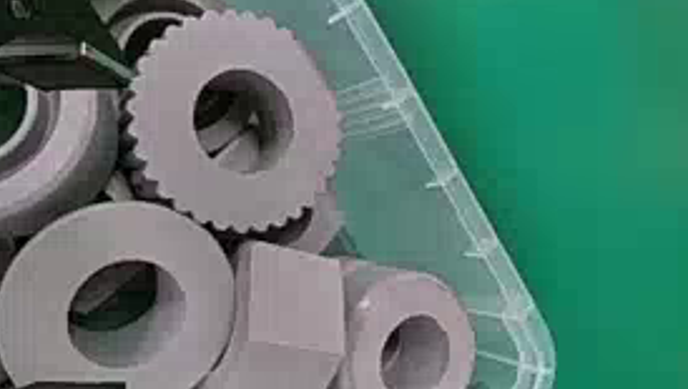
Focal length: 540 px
the point at 581,121-the point at 345,186 closer to camera: the point at 345,186
distance from the point at 345,186 to the point at 56,340: 189 mm
z offset the point at 548,129 from the point at 320,38: 252 mm
spatial distance the point at 320,299 to the point at 320,38: 131 mm
the point at 64,340 depth from viewpoint: 228 mm
larger camera distance the point at 320,299 or the point at 56,340: the point at 320,299
